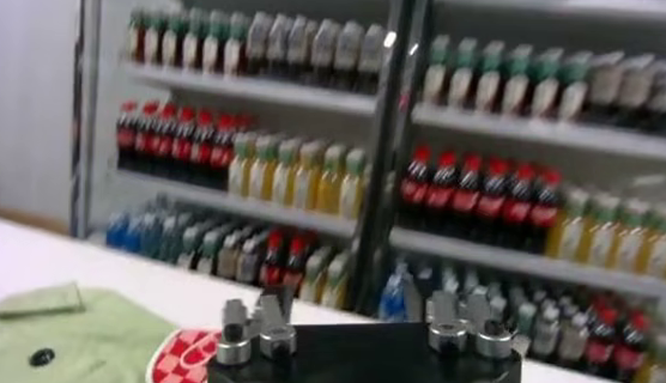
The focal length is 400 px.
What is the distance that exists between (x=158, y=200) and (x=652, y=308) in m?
1.758

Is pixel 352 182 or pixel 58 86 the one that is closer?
pixel 352 182

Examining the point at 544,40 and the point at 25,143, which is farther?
the point at 25,143

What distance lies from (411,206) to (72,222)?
3.640ft

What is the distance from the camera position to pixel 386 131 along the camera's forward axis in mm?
1047

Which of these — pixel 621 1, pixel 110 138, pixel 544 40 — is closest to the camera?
pixel 621 1

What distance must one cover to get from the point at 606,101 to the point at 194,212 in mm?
1361

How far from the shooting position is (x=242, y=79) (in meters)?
1.231

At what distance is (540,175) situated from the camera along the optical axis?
43.22 inches

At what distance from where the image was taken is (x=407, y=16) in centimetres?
101.4

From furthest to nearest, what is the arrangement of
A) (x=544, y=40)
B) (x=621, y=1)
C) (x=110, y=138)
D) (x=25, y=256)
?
(x=110, y=138), (x=544, y=40), (x=621, y=1), (x=25, y=256)

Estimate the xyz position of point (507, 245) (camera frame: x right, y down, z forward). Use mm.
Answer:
(489, 153, 1097)

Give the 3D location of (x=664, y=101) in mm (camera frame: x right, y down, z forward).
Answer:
(849, -232, 999)

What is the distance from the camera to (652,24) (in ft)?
3.488

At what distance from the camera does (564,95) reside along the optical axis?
3.464 feet

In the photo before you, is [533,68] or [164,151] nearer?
[533,68]

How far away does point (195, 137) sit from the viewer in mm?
1295

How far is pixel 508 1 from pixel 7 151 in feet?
8.532

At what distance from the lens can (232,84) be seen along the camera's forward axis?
1217 mm

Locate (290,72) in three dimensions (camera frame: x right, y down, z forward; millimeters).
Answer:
(-131, -366, 1238)

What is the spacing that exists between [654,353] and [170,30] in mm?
1687

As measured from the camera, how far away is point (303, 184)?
1216mm

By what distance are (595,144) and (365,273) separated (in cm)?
69.7
